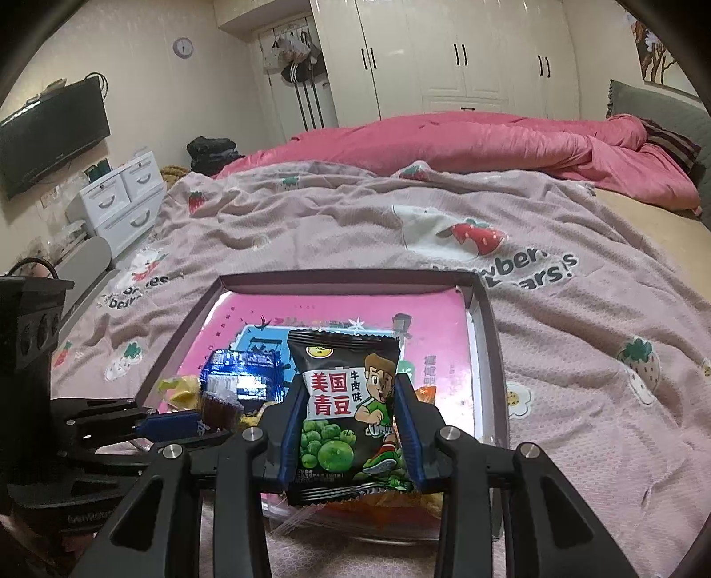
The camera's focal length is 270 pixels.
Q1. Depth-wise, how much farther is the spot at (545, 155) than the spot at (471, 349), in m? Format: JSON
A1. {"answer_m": 0.296}

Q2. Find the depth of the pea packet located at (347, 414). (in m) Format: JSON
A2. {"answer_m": 0.098}

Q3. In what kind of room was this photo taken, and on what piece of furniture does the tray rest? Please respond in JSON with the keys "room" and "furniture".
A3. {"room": "bedroom", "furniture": "bed"}

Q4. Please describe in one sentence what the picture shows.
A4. A black gripper is positioned around a dark snack packet with green peas printed on it, above a grey-rimmed tray holding other packets on a bed with a strawberry-patterned cover.

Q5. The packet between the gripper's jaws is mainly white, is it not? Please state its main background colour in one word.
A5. Black

